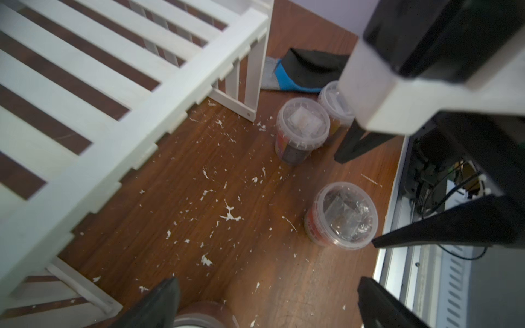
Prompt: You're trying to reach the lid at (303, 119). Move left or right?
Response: Right

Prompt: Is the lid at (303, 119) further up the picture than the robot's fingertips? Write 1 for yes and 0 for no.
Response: 1

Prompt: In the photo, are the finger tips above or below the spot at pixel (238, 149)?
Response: Below

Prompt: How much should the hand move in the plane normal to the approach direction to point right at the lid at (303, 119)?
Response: Right: 5.5 centimeters; up: 4.2 centimeters

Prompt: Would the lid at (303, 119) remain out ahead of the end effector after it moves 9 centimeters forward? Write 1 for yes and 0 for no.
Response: 1

